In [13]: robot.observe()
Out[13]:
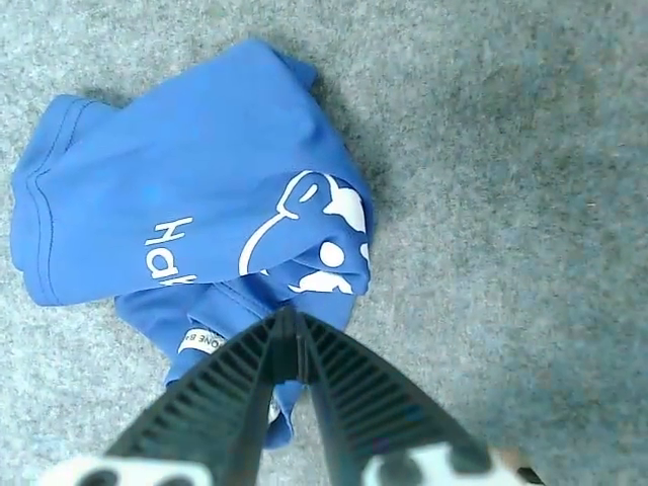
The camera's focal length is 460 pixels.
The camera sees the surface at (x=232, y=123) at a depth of 20.8 cm.
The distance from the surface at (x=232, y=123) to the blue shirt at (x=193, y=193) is 3.7 cm.
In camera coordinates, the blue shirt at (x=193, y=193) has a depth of 21.3 cm.
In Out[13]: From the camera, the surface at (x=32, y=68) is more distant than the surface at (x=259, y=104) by 4.9 cm.
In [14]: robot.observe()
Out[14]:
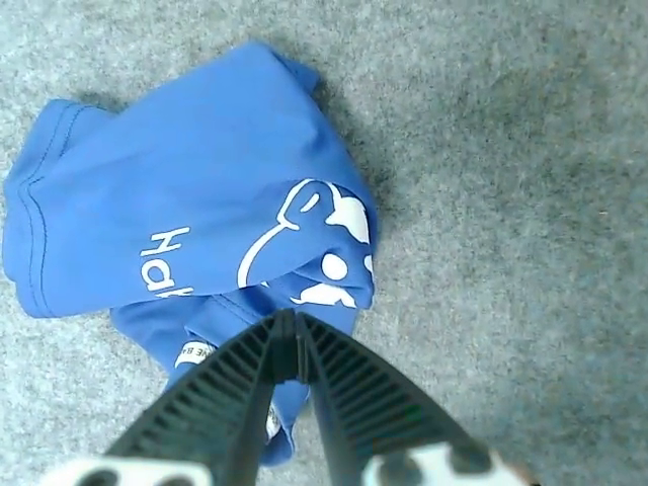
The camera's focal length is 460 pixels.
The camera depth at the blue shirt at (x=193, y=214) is 20.4 cm.
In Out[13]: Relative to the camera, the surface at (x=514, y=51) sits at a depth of 22.4 cm.
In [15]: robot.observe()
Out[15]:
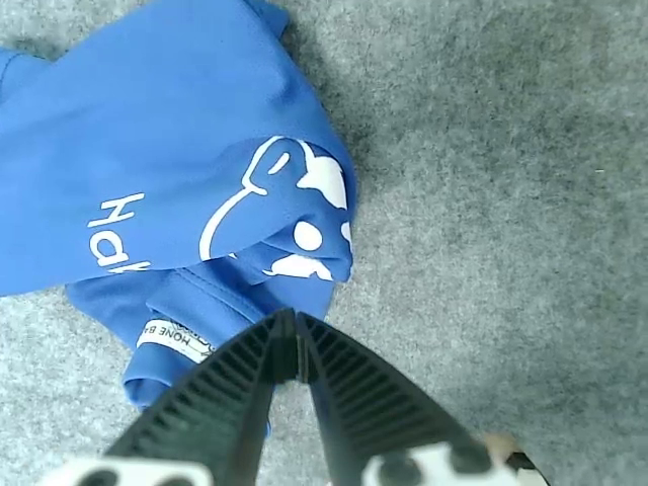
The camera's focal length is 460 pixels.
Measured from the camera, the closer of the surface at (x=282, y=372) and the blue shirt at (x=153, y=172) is the surface at (x=282, y=372).
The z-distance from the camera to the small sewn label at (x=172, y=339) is 19.6 cm.
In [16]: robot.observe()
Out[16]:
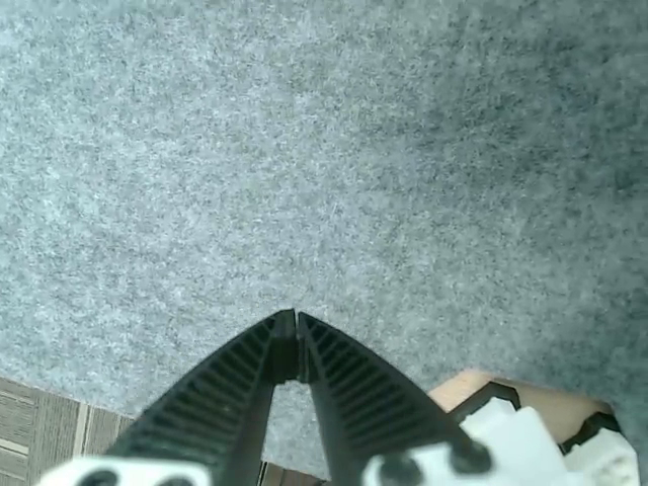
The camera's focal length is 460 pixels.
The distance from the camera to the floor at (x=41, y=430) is 123.5 cm.
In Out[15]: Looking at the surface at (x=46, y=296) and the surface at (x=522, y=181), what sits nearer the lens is the surface at (x=522, y=181).
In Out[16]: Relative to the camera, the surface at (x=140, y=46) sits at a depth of 21.1 cm.
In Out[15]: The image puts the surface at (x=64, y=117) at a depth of 18.2 cm.
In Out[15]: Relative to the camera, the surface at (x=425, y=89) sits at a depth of 20.3 cm.
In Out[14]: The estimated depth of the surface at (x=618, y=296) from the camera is 22.6 cm.
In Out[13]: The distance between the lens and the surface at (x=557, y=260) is 23.5 cm.
